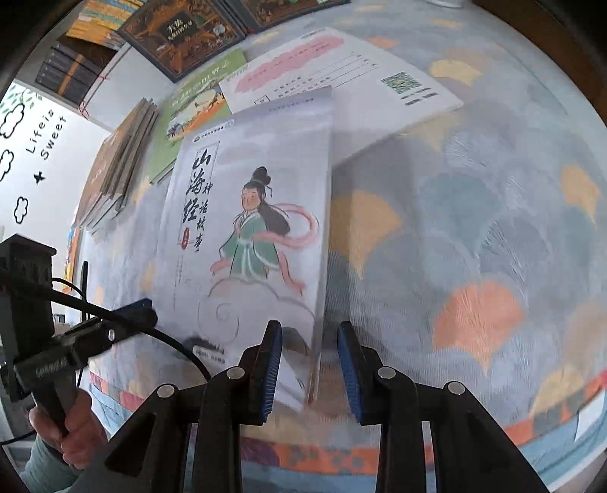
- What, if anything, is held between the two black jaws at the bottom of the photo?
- The jaws are open and do not appear to be gripping anything.
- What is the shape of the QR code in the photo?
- The QR code is square.
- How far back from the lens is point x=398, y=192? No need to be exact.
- 0.13 meters.
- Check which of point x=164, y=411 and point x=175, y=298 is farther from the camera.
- Point x=175, y=298.
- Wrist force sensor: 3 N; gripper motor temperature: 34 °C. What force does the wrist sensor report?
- 3 N
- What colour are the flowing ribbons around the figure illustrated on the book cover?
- The ribbons are pink.
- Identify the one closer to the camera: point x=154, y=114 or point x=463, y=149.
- Point x=463, y=149.
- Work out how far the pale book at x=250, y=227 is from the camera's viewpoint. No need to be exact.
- 0.15 meters.
